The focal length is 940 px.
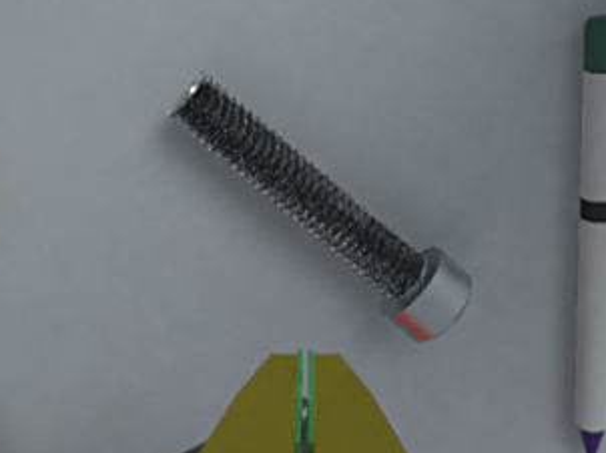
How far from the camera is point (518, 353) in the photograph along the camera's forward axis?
0.29 metres

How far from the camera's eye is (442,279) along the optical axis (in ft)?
0.83

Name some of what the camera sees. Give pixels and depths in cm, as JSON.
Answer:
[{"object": "pen", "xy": [598, 223], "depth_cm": 26.0}, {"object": "bolt", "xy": [330, 213], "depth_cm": 25.1}]

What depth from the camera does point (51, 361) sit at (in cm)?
28.8

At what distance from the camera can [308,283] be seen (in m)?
0.28

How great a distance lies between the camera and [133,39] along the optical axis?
252mm
